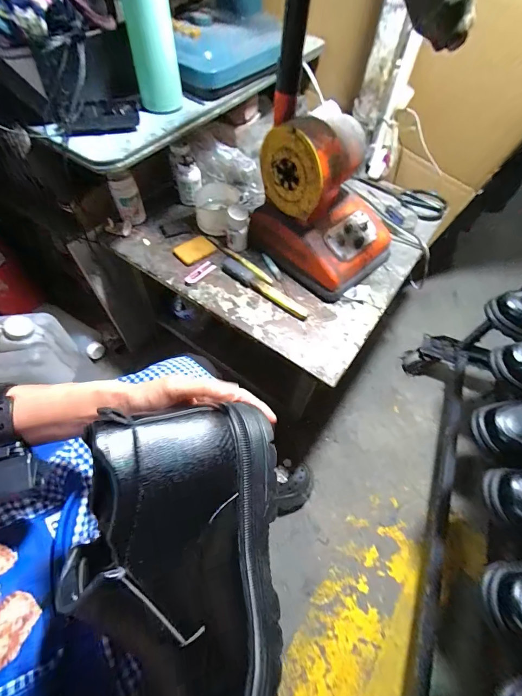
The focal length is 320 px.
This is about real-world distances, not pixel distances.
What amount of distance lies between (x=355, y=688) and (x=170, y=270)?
2.880ft

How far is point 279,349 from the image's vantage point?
0.553 metres

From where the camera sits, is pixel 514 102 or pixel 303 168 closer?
pixel 303 168

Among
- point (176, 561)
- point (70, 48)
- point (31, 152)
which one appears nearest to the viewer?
point (176, 561)

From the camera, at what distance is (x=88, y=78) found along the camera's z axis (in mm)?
478

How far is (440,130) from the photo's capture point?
719 mm

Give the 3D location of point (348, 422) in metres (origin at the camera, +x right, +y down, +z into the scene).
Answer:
(0.236, 0.200, 0.876)

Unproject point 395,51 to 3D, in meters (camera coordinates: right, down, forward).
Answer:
(0.256, -0.563, 0.615)

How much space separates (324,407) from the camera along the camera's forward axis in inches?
36.00

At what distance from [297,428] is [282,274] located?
0.457 meters

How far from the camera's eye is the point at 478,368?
867 mm

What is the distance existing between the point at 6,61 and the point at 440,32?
515mm

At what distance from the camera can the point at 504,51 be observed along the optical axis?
58.8cm

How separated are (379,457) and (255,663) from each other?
0.672m

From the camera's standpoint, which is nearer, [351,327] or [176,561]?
[176,561]

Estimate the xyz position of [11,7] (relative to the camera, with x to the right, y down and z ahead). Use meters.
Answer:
(-0.280, -0.381, 0.362)

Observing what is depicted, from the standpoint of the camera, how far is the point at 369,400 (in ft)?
3.011

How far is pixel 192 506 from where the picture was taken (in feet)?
0.810

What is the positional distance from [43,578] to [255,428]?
0.810 ft

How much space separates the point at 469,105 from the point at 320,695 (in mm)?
1204

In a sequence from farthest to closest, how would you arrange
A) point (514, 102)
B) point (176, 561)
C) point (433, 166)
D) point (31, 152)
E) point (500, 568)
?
point (433, 166) > point (514, 102) > point (31, 152) > point (500, 568) > point (176, 561)

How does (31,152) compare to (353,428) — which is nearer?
(31,152)

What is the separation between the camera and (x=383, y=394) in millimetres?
932
